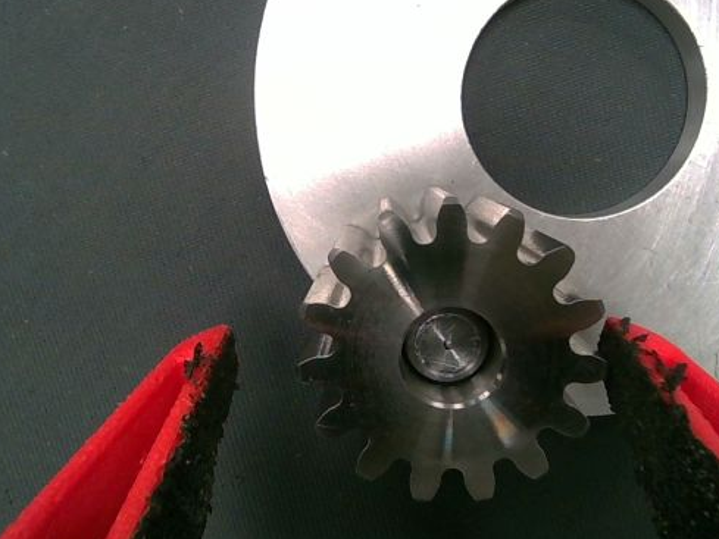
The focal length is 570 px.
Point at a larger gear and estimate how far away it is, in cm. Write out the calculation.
Pixel: (452, 356)
Edges: (452, 196), (452, 469)
Apparent size = 469 - 196 = 273 px
True size: about 4.4 cm
Depth = focal length * true size / apparent size = 570 * 4.4 / 273 = 9.2 cm
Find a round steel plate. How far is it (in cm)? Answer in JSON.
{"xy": [363, 71], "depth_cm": 11.8}
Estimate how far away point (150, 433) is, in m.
0.077
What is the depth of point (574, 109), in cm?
12.4
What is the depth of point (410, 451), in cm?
9.0
